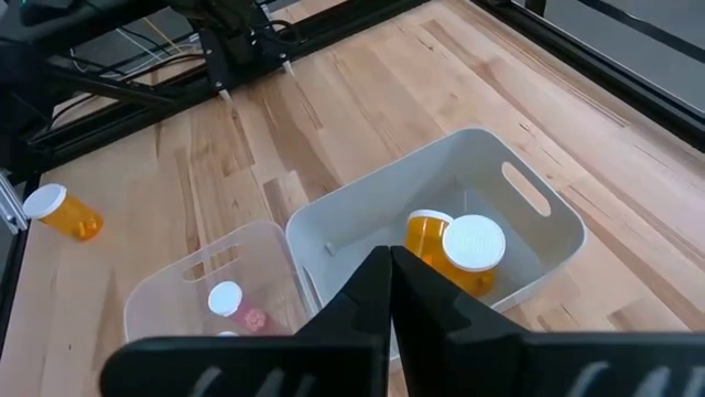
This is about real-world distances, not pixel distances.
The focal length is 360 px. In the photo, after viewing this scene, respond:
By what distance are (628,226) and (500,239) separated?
145mm

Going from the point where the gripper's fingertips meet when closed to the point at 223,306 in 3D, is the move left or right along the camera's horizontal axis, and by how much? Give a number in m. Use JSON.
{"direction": "left", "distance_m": 0.119}

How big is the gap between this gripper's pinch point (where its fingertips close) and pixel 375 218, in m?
0.236

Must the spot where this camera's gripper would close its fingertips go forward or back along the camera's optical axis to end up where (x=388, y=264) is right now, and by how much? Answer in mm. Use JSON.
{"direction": "back", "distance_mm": 20}

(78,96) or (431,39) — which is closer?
(431,39)

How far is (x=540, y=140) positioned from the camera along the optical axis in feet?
1.270

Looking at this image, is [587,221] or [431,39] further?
[431,39]

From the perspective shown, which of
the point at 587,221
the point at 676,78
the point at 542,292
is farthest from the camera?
the point at 676,78

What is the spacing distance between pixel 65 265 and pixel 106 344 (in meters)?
0.140

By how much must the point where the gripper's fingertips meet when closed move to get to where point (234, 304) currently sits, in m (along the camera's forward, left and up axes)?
(0.172, 0.111, -0.065)

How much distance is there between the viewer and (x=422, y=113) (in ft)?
1.471

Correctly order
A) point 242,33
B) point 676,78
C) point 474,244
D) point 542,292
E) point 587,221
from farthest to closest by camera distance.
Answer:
point 676,78 > point 242,33 > point 587,221 > point 542,292 > point 474,244

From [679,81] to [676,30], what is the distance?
14.63 inches

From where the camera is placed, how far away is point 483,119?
0.422 m

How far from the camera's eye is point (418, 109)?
1.484ft

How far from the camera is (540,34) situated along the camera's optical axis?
1.559 feet

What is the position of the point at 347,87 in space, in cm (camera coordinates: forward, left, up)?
(50.7, 1.8, 15.9)

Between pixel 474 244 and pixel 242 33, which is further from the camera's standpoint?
pixel 242 33

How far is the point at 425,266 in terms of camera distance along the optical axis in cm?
8.9

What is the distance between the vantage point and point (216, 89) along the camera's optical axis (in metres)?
0.535

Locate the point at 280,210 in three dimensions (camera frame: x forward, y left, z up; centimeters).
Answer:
(40.5, 9.1, -1.2)

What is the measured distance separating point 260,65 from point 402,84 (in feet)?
0.745

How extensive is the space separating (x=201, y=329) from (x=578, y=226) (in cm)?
33.5

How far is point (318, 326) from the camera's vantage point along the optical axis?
0.196 ft

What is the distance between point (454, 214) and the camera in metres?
0.354

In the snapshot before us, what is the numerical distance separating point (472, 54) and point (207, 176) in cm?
39.4

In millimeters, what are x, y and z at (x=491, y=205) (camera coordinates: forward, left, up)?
(342, -126, -6)
